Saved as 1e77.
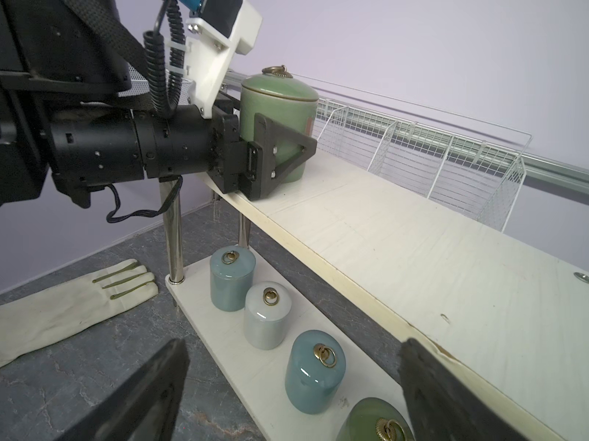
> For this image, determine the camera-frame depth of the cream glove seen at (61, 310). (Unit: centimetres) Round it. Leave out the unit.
45
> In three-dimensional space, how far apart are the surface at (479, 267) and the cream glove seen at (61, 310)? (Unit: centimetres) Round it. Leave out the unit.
65
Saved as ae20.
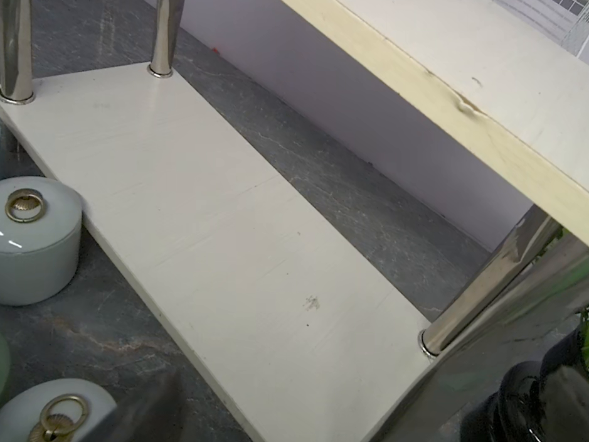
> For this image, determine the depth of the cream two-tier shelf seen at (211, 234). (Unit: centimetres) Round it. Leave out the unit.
44
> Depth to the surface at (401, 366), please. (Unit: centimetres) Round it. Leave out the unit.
42
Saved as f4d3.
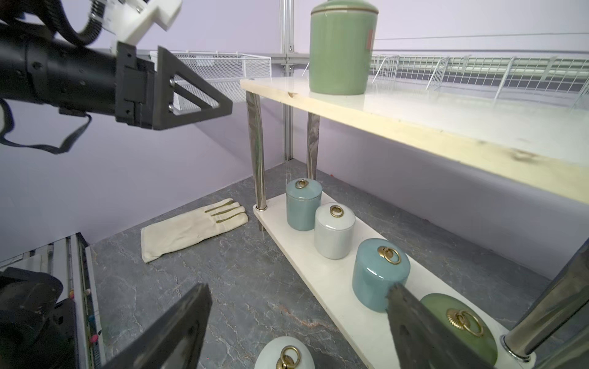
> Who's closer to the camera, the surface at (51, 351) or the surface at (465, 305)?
surface at (465, 305)
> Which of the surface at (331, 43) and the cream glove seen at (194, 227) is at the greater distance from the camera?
cream glove seen at (194, 227)
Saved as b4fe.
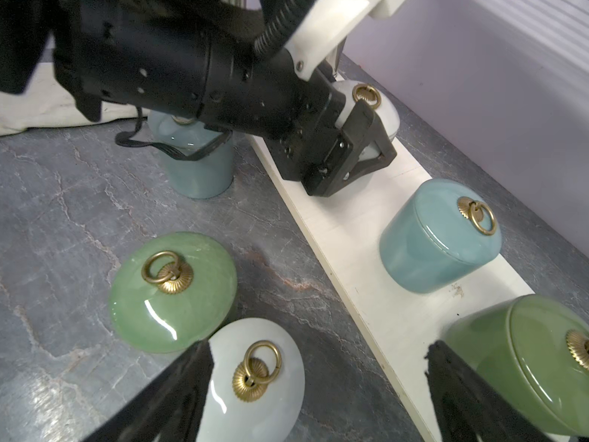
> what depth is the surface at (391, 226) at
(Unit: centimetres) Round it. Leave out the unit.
23
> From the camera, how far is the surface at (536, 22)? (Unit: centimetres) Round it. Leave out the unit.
34
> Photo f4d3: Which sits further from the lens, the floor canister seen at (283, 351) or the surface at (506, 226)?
surface at (506, 226)
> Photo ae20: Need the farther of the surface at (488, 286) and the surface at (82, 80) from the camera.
surface at (82, 80)
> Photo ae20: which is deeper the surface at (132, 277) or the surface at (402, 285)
surface at (402, 285)
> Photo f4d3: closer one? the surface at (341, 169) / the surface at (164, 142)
surface at (164, 142)
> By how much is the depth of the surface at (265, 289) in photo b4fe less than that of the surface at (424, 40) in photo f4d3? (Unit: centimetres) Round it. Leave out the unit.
19
